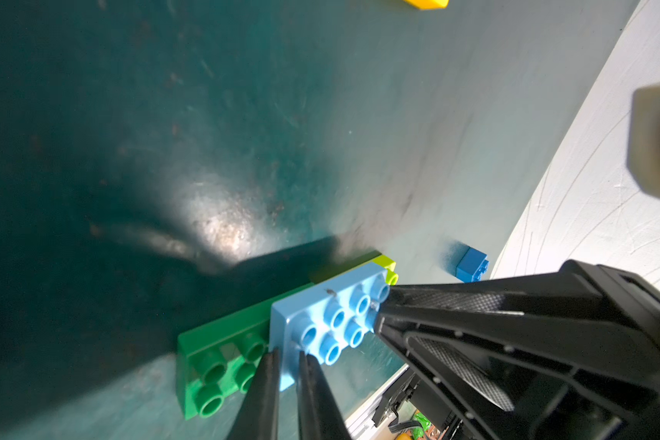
Up or down from the gripper's aim in the wrist cam: how far to the dark green brick at (221, 351)? In inches, please.
Up by 0.6 in
State whether the dark green brick at (221, 351) appears left or right of the gripper.
Left
